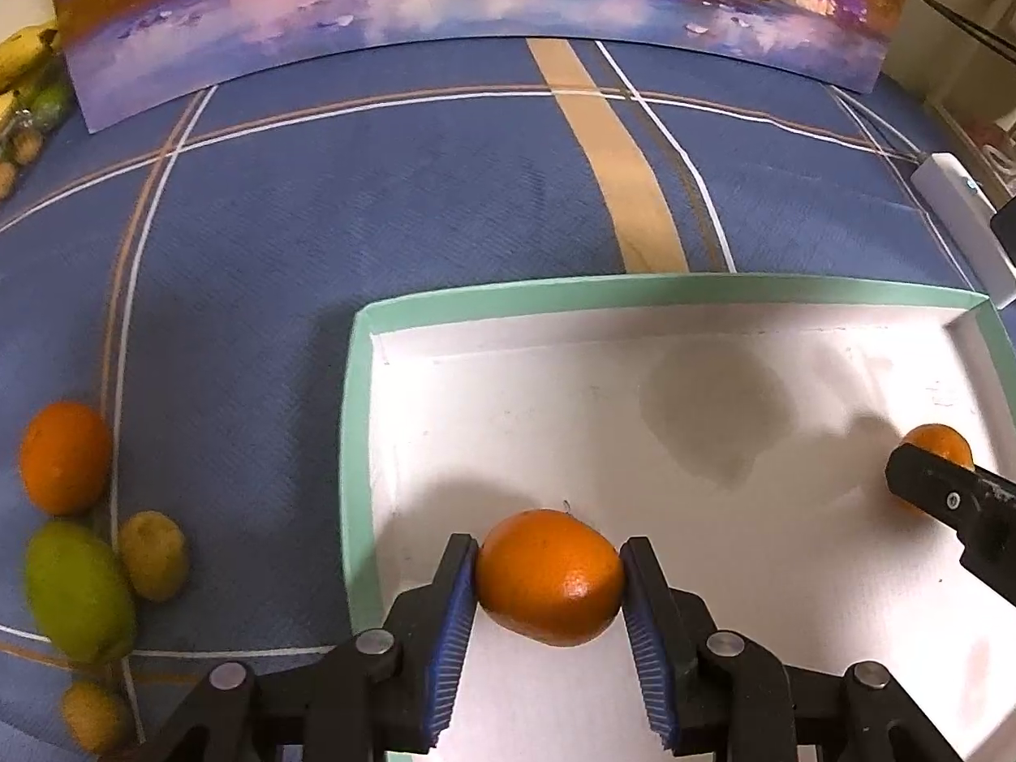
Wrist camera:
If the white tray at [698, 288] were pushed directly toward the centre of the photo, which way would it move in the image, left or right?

Left.

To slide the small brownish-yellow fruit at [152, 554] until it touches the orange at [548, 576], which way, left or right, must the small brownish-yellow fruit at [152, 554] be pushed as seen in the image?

Right.

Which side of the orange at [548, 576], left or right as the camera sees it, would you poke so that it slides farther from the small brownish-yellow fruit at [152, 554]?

Left.

